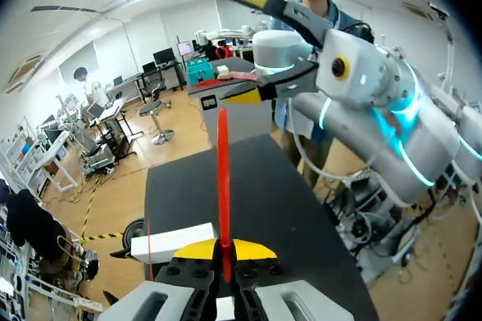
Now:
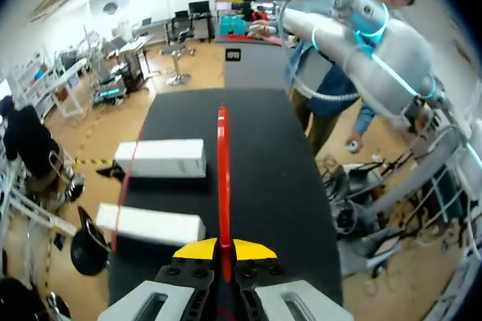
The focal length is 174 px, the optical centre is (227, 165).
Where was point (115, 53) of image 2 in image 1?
[95, 122]
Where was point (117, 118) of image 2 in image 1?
[113, 188]
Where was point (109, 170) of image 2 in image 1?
[123, 253]
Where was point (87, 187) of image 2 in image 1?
[102, 263]
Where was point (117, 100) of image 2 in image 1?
[108, 169]
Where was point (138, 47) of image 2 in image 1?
[116, 111]
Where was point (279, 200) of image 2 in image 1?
[296, 252]
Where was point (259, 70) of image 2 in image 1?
[238, 110]
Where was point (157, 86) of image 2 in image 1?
[143, 147]
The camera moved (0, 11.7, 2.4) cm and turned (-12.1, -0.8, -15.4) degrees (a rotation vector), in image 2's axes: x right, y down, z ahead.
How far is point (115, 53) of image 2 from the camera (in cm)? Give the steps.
Match in image 1: (95, 122)
Lens distortion: too large to triangulate
Depth by eye ≈ 164.7 cm
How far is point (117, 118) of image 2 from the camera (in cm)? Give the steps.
Match in image 1: (113, 188)
Lens distortion: too large to triangulate
Depth by eye ≈ 194.6 cm
